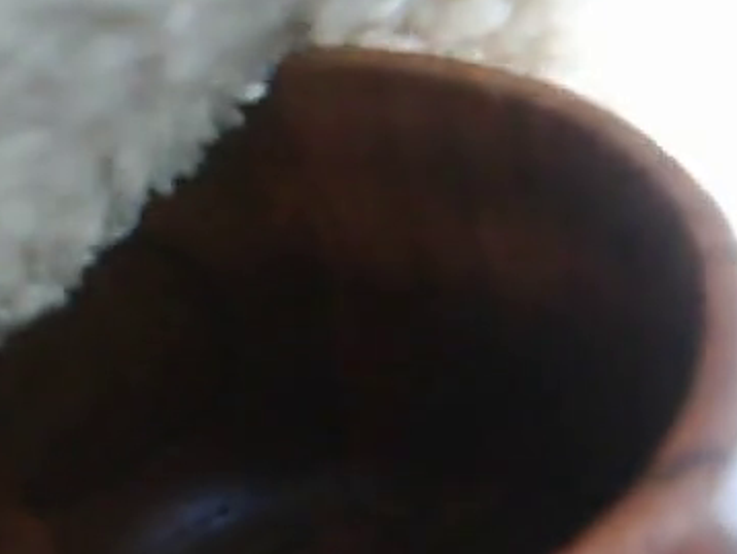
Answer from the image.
Query: At what distance from the camera does the wooden cup at (239, 452) appear? Round it. Use a full sentence.
Result: Looking through the camera, the wooden cup at (239, 452) is about 11 cm away.
Query: what depth is point (536, 326) at
Round it. Use a full sentence.
Result: The camera is separated from point (536, 326) by 10 cm.
Query: How far back from the lens is point (420, 235)? Round it. Use a full sentence.
Result: Point (420, 235) has a depth from the camera of 10 cm.
Query: How far from the camera would you say point (484, 192) is? Round it. Use a full sentence.
Result: From the viewpoint of this photo, point (484, 192) is 10 cm away.
Query: What's the 3D distance point (476, 552) to the wooden cup at (239, 452)? Round it. Use a full sentence.
Result: The segment joining point (476, 552) and the wooden cup at (239, 452) has a length of 3 cm.
